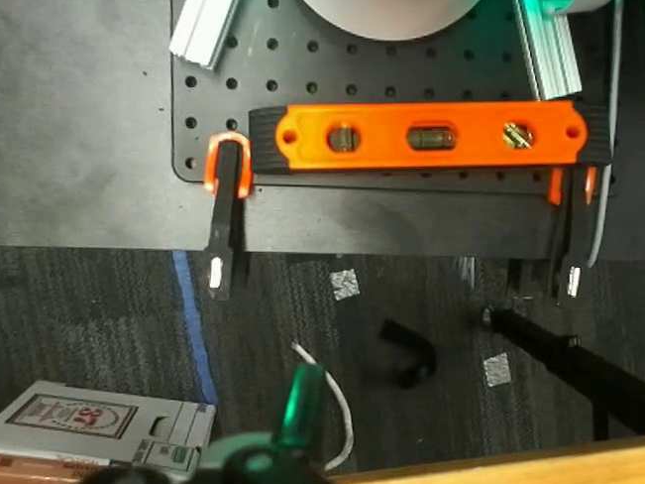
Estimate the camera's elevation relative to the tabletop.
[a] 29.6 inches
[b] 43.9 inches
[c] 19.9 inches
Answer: [c] 19.9 inches
